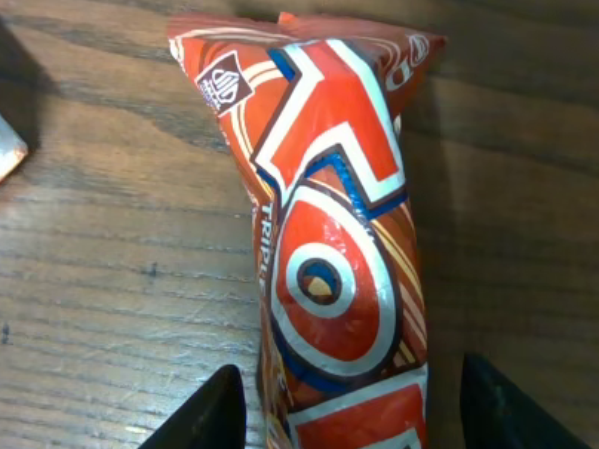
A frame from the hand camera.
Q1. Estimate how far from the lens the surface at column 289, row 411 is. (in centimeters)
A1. 8.0

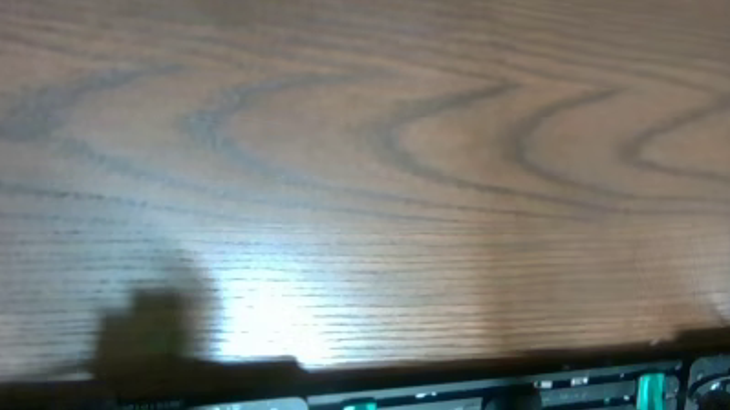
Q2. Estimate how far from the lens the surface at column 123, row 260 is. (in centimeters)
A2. 36.7

